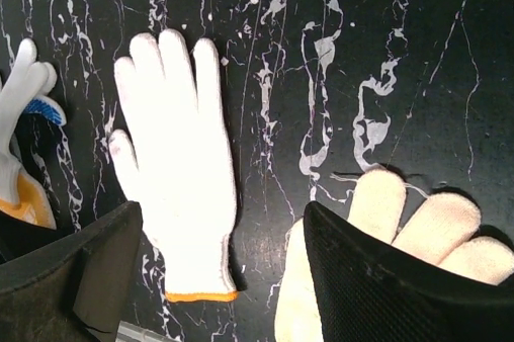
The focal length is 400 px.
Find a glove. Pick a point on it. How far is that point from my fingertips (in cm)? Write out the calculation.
Where the fingertips would meet: pixel (222, 210), depth ≈ 14.9 cm
Glove: pixel (173, 168), depth ≈ 34.2 cm
Forward = object depth - fingertip depth = 34.2 - 14.9 = 19.3 cm
Right of the fingertips ≈ -4.5 cm
Down from the fingertips ≈ -1.1 cm
Total distance = sqrt(forward^2 + right^2 + down^2) = sqrt(19.3^2 + (-4.5)^2 + (-1.1)^2) = 19.8 cm
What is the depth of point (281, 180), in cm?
29.1
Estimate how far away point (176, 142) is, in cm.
33.5
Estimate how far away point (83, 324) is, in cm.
9.0
